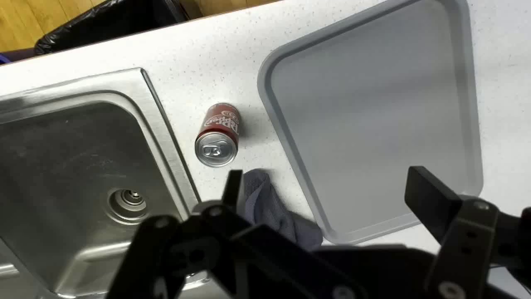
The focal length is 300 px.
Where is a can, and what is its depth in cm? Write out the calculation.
Position in the image: (216, 140)
Endpoints: (199, 132), (238, 137)
Size in the image = √((238 - 199)² + (137 - 132)²) = 39 px
Real size ≈ 5.2 cm
Depth = focal length · real size / size in the image = 300 · 5.2 / 39 = 40.0 cm
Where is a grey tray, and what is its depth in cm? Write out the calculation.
Position in the image: (367, 89)
Endpoints: (289, 160), (473, 81)
Size in the image = √((473 - 289)² + (160 - 81)²) = 200 px
Real size ≈ 30.4 cm
Depth = focal length · real size / size in the image = 300 · 30.4 / 200 = 45.6 cm
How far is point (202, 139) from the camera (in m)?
0.38
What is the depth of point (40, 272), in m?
0.71
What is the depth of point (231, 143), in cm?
38.9
